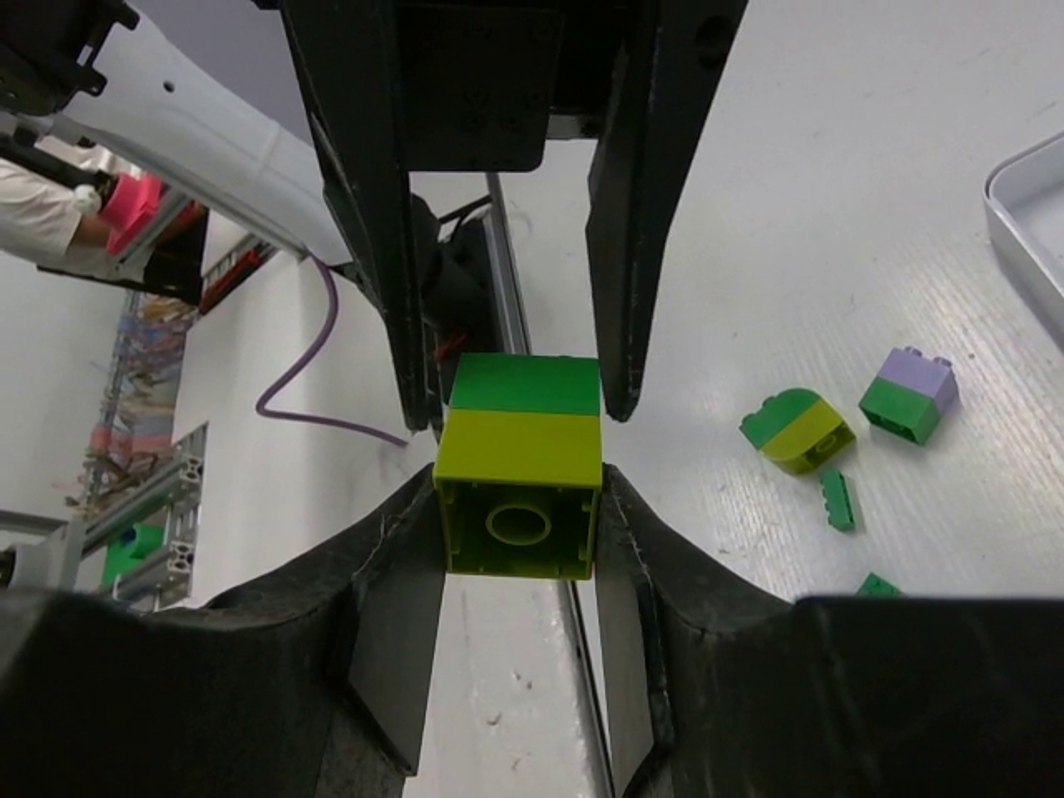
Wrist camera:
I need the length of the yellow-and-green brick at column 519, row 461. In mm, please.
48 mm

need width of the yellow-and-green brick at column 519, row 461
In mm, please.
31 mm

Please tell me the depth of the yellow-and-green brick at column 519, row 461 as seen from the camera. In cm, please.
12.5 cm

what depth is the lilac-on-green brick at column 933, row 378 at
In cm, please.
34.2 cm

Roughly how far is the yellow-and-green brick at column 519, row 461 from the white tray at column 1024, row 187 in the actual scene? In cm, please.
38.0 cm

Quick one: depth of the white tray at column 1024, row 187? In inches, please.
14.1 in

